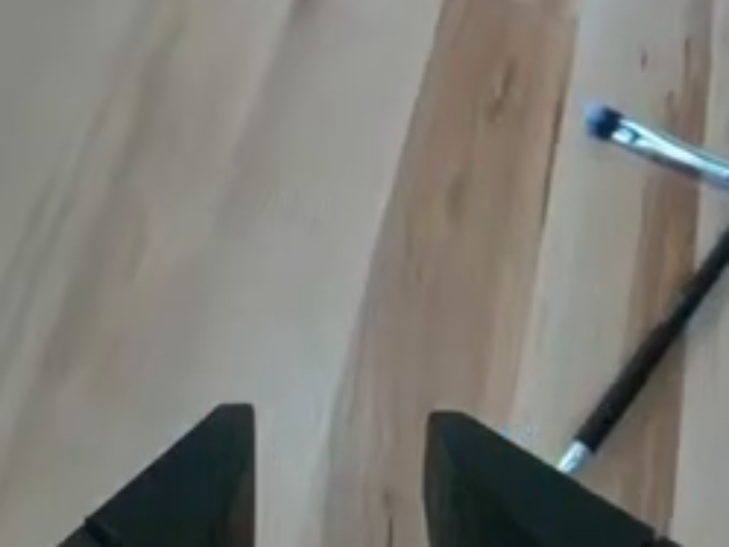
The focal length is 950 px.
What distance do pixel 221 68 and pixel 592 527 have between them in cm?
21.8

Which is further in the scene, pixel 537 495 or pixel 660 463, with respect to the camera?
pixel 660 463

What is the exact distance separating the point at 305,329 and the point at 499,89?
0.10 metres

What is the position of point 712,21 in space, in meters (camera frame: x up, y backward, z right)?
(0.082, -0.327, 0.113)

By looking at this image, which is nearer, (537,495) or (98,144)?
(537,495)

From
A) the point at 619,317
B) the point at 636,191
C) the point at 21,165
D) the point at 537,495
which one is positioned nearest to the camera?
the point at 537,495

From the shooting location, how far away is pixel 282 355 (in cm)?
23.5

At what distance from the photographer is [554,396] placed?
24.8cm

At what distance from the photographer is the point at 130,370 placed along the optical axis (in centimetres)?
22.3

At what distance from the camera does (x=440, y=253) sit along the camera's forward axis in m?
0.26

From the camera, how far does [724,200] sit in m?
0.29

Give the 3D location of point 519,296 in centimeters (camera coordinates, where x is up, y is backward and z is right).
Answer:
(-0.6, -25.9, 4.0)

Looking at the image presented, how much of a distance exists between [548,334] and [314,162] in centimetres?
7.8

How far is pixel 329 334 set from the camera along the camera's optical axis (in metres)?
0.24

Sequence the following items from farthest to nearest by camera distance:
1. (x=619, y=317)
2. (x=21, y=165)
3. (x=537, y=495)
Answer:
(x=619, y=317), (x=21, y=165), (x=537, y=495)

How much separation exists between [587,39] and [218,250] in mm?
143

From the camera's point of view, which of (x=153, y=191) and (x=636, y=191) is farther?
(x=636, y=191)

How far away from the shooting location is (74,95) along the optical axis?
0.26 meters

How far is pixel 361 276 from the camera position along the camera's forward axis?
251 mm

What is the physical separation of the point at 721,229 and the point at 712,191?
13mm

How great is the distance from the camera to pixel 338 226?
256mm

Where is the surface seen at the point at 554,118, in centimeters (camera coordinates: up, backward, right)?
(4.6, -29.2, 5.5)

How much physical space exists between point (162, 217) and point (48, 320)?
1.61 inches
